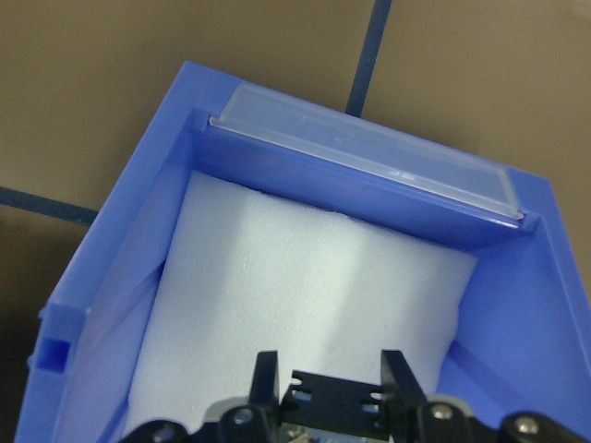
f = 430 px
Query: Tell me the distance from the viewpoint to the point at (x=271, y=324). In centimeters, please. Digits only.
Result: 24.4
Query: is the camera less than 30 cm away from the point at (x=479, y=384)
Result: Yes.
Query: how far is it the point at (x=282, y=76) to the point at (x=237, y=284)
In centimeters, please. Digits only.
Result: 12.7
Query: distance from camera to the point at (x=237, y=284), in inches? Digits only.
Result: 9.4
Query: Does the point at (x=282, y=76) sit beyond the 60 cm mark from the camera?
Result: No.
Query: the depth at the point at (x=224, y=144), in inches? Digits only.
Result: 7.9
